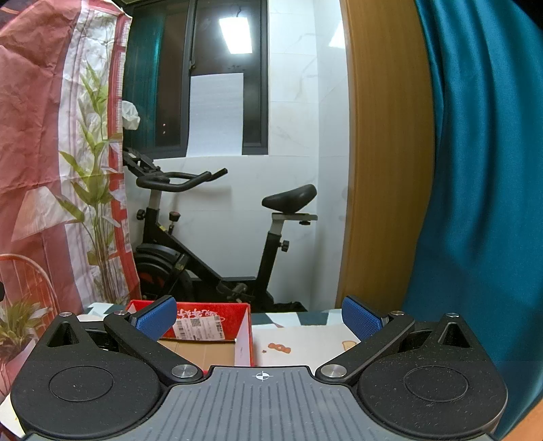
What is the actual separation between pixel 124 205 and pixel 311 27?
1386mm

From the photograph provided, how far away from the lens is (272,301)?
1.238m

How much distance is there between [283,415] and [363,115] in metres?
0.819

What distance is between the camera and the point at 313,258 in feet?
4.787

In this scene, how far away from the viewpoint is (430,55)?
1.896ft

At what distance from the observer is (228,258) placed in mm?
1464

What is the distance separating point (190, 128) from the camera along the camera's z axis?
4.630ft

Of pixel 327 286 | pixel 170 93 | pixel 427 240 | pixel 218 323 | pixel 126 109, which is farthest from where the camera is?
pixel 170 93

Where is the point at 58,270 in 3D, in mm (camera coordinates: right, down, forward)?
(-615, 100, 583)

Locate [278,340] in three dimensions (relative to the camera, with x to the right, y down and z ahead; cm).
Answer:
(4.7, 27.9, 64.7)

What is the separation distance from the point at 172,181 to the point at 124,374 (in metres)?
1.421

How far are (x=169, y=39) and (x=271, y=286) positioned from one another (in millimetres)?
1813

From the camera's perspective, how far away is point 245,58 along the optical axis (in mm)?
1282

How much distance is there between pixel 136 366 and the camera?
5.8 cm

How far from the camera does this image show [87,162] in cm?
70.1

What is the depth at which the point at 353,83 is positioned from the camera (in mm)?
660

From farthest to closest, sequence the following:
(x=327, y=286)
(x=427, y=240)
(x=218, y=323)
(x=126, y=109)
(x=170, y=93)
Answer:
(x=170, y=93) → (x=126, y=109) → (x=327, y=286) → (x=218, y=323) → (x=427, y=240)

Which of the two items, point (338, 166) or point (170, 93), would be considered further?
point (170, 93)

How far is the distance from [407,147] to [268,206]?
2.035 feet

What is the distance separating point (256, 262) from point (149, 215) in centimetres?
65.7

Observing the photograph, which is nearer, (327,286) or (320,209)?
(327,286)

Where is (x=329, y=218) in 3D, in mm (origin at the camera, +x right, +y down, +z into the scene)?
(309, -81, 1111)

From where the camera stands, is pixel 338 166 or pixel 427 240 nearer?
pixel 427 240
